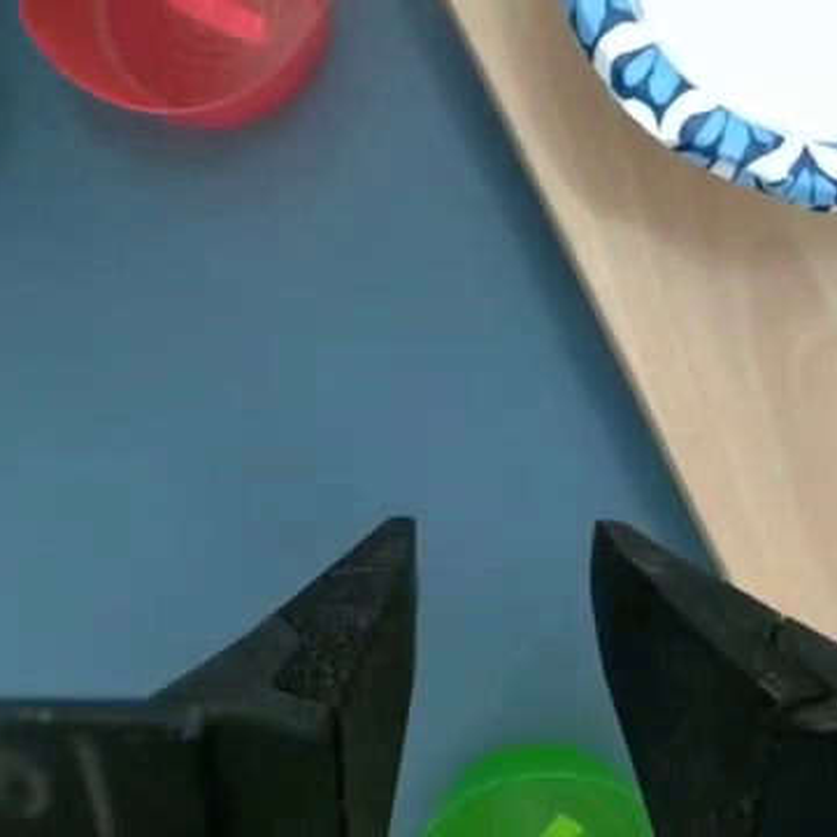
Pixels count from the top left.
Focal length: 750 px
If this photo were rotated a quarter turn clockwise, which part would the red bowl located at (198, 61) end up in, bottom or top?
Top.

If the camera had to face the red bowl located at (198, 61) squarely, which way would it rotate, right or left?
Left.

